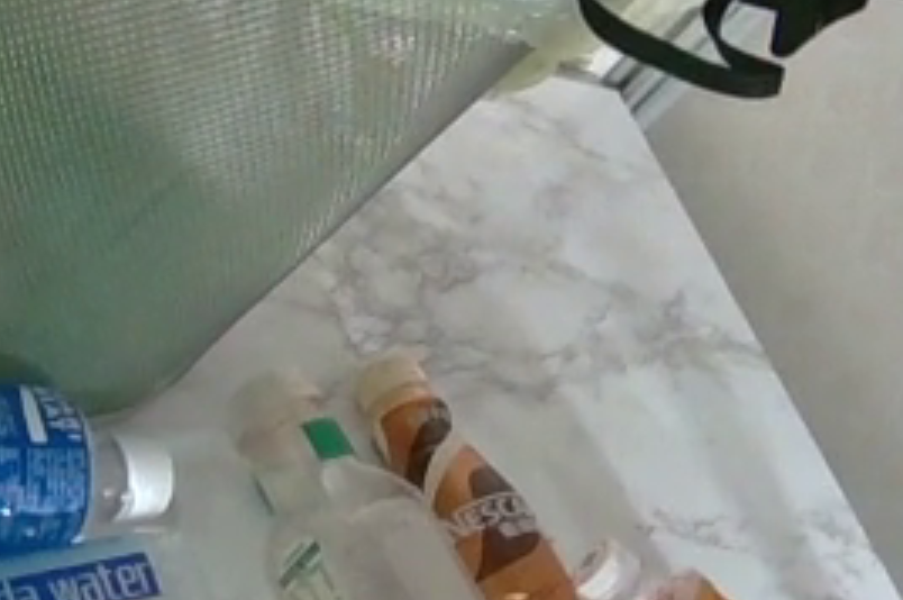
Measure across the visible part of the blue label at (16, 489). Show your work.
Actual size ≈ 5.3 cm
Opposite edges: (10, 388), (20, 550)
Apparent size = √((20 − 10)² + (550 − 388)²) = 162 px
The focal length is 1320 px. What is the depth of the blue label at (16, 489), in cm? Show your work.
Depth = focal length × actual size ÷ apparent size = 1320 × 5.3 ÷ 162 = 43.2 cm
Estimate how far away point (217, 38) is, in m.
0.35
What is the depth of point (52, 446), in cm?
44.0
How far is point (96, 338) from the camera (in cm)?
45.9
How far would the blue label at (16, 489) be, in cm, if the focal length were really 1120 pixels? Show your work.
Depth = focal length × actual size ÷ apparent size = 1120 × 5.3 ÷ 162 = 36.6 cm
